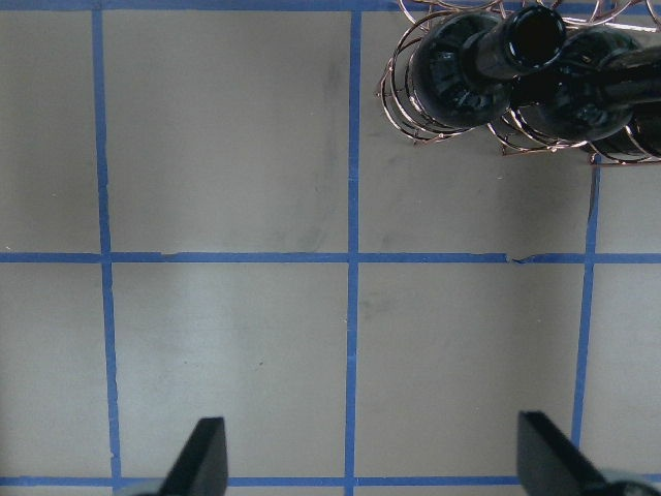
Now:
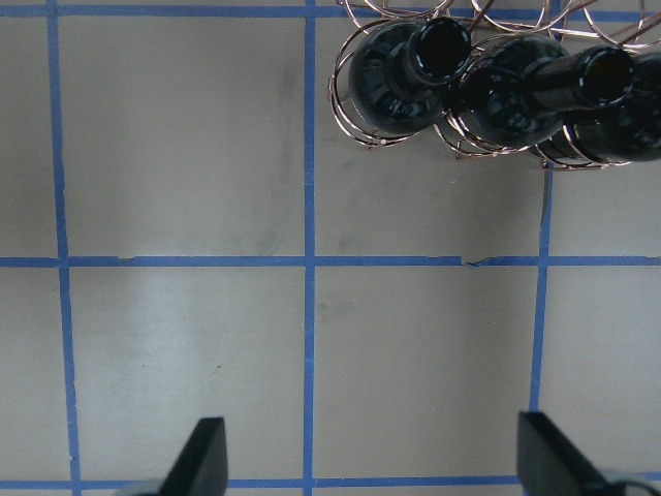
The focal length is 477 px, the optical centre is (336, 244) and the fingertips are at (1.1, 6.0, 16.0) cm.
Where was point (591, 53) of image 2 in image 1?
out of view
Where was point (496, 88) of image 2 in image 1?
[564, 80]
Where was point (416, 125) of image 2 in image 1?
[480, 118]
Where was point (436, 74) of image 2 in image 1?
[526, 63]
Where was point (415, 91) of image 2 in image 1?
[485, 84]
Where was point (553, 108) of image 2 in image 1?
[627, 101]
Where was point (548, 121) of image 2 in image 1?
[619, 114]
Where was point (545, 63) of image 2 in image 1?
[617, 56]
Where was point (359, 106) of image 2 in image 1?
[423, 98]
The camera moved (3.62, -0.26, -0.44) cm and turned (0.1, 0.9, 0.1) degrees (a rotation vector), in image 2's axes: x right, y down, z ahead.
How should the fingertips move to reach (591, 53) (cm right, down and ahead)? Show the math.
In image 1: out of view, so can't triangulate
Estimated depth ≈ 21.8 cm
Right of the camera = (x - centre x) × depth / focal length = (591 - 336) × 21.8 / 477 = 11.7 cm
Down from the camera = (y - centre y) × depth / focal length = (53 - 244) × 21.8 / 477 = -8.7 cm
Offset = (right, down, depth) - fingertips = (11.7, -8.7, 21.8) - (1.1, 6.0, 16.0) = (10.6, -14.7, 5.8) cm
Between the fingers? no
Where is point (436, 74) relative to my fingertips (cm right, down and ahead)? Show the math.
In image 1: (526, 63)
Lens distortion: small
With the camera's turn undone = (526, 63) rotated by (-0.1, -0.9, -0.1) degrees = (517, 65)
Shift in x = 517 - 436 = 81 px
Pixels from centre = 517 - 336 = 181 px
Depth = (focal length × move right - pixels from centre × move ahead) / shift = (477 × 3.62 - 181 × (-0.44)) / 81 = (1726.74 - (-79.64)) / 81 = 1806.38 / 81 = 22.3 cm
Right of the camera = (x - centre x) × depth / focal length = (436 - 336) × 22.3 / 477 = 4.7 cm
Down from the camera = (y - centre y) × depth / focal length = (74 - 244) × 22.3 / 477 = -7.9 cm
Offset = (right, down, depth) - fingertips = (4.7, -7.9, 22.3) - (1.1, 6.0, 16.0) = (3.6, -13.9, 6.3) cm
Between the fingers? no
